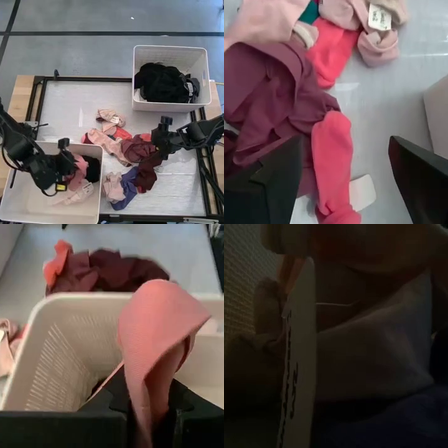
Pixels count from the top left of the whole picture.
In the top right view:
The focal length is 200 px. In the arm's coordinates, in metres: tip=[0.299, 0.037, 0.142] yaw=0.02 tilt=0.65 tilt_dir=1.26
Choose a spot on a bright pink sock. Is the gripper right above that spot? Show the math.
Bright pink sock: at (333, 155)
Going straight down, the gripper lands at: (318, 153)
Gap right in the image ~ 0.016 m
Gap up in the image ~ -0.002 m
Image right, in the arm's axes = (cos(yaw), sin(yaw)) = (cos(0.02), sin(0.02)) = (1.000, 0.020)
Image up, in the arm's axes = (-sin(yaw), cos(yaw)) = (-0.020, 1.000)
Move = gap right * image right + gap up * image up = 0.016 * (1.000, 0.020) + (-0.002) * (-0.020, 1.000) = (0.016, -0.002) m
New position = tip + move = (0.299, 0.037) + (0.016, -0.002) = (0.315, 0.035) m
Length of the move = sqrt(0.016**2 + (-0.002)**2) = 0.016 m
Lined up (within 0.02 m)? 0.016 < 0.02, so yes
